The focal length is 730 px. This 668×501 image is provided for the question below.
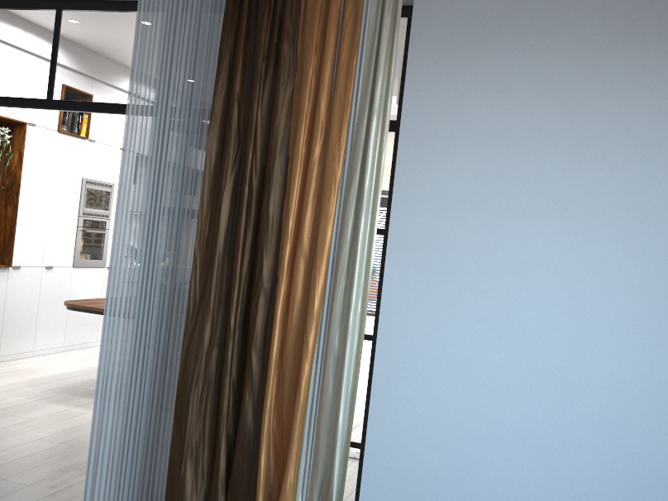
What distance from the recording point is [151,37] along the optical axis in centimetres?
362

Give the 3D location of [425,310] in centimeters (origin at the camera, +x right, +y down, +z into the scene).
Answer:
(40, 26, 323)

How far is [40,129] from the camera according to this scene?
7.58 m

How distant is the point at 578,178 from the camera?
120 inches

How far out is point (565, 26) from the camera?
10.1ft

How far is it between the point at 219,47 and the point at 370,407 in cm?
178

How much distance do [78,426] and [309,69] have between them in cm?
347

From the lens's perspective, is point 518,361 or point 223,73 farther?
point 223,73

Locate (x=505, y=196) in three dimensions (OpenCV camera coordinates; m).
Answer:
(0.74, -0.23, 3.13)

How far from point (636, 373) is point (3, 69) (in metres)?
3.67

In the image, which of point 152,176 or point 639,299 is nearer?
point 639,299

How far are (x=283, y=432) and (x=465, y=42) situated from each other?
1913 mm

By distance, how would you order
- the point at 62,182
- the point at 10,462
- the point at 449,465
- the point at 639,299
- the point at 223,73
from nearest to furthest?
the point at 639,299 < the point at 449,465 < the point at 223,73 < the point at 10,462 < the point at 62,182

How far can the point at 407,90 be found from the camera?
10.7 feet

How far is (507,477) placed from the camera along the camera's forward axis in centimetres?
310

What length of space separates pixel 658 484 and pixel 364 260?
1.52 m

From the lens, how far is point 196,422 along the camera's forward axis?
10.9ft

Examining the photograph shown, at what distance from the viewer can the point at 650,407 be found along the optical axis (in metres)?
2.94

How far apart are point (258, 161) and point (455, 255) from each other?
100 cm

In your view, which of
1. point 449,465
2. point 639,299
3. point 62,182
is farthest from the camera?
point 62,182

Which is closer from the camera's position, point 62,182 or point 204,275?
point 204,275

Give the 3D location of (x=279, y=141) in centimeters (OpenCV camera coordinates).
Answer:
(-25, -49, 335)

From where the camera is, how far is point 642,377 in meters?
2.95
